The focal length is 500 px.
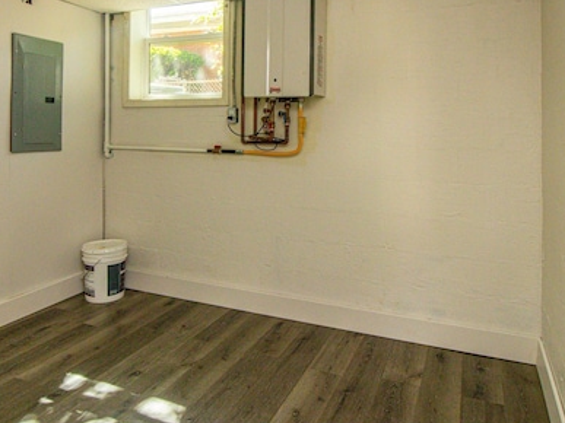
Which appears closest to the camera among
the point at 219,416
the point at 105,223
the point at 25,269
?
the point at 219,416

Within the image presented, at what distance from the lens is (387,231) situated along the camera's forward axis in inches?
134

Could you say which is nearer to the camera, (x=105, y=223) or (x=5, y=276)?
(x=5, y=276)

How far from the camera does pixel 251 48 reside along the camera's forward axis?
3.31 m

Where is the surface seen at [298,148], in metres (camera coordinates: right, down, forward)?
(0.10, -0.44, 3.53)

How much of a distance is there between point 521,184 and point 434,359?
1126 millimetres

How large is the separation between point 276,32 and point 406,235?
5.05 feet

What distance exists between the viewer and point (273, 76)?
327 cm

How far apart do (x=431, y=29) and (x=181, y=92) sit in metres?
1.89

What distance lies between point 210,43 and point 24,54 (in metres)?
1.39

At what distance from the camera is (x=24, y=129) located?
3.24m

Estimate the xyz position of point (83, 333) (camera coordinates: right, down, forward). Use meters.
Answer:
(-1.31, 0.81, 3.18)

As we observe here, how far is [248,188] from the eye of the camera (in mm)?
3717

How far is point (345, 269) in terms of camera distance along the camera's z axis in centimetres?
352

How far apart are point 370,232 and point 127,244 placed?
197 cm

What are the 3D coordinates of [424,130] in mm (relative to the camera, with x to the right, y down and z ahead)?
(856, -502, 3266)

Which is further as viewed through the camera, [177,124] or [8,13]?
[177,124]

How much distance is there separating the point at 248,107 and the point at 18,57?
1618 millimetres

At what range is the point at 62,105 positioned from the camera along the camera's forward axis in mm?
3592

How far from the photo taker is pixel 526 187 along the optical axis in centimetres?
308

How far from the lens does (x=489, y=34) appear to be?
10.1ft

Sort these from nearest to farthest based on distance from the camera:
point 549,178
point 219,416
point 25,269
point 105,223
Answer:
point 219,416 → point 549,178 → point 25,269 → point 105,223

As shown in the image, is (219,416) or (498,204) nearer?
(219,416)
